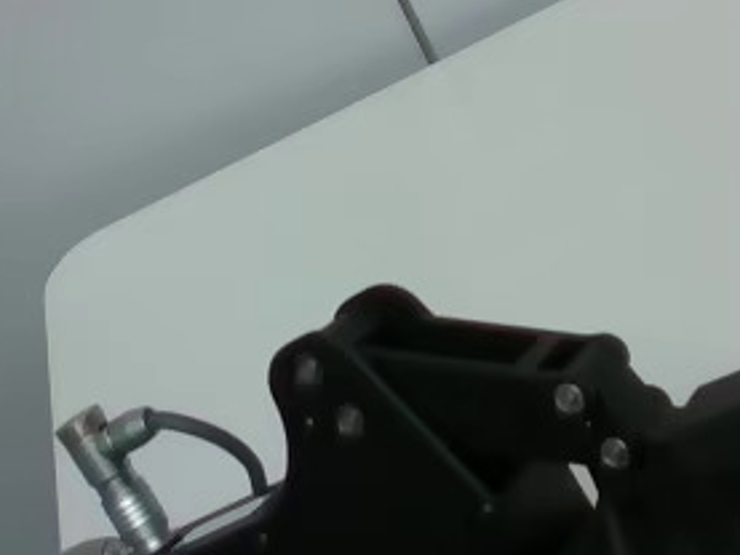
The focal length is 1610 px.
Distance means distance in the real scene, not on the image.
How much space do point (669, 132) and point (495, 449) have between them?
36.7 centimetres

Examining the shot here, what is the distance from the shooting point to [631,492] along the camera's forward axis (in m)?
0.222

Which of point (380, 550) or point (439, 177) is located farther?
point (439, 177)

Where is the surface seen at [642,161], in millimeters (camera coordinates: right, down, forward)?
(96, -41, 575)

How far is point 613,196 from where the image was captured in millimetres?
568

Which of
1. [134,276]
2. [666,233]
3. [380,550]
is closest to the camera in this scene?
[380,550]

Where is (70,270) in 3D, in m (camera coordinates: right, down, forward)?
(-0.126, -0.003, 0.676)

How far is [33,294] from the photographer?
29.98 inches

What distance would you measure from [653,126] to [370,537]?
37.2 centimetres

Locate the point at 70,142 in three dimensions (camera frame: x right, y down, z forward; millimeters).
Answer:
(-132, -60, 710)

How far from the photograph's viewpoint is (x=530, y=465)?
0.232m

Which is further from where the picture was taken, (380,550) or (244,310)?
(244,310)

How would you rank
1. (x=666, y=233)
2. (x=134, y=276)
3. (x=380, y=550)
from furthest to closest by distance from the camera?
(x=134, y=276)
(x=666, y=233)
(x=380, y=550)

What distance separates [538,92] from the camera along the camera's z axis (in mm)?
630

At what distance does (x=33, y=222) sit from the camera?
0.734 m

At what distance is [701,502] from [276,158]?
0.468 meters

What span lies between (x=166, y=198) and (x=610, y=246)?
219 mm

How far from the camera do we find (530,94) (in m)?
0.631

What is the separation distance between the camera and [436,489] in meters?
0.232

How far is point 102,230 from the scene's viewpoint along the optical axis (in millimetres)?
691

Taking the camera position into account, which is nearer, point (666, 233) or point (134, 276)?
point (666, 233)

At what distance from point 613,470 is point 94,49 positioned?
0.499 metres

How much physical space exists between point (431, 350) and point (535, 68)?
416 mm
